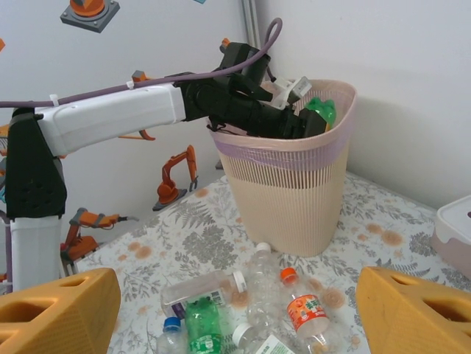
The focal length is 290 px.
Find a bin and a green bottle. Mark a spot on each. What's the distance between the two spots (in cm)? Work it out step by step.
Bin: at (287, 182), depth ≈ 48.8 cm
Green bottle: at (202, 317), depth ≈ 49.8 cm
Offset in the image plane ≈ 27.4 cm
Depth offset = 49.8 − 48.8 = 1.0 cm
Distance = √(offset in the image plane² + depth offset²) = √(27.4² + 1.0²) = 27.4 cm
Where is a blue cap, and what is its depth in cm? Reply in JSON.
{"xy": [172, 321], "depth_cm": 51.5}
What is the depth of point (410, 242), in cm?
59.6
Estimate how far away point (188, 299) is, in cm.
52.4
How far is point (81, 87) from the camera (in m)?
0.655
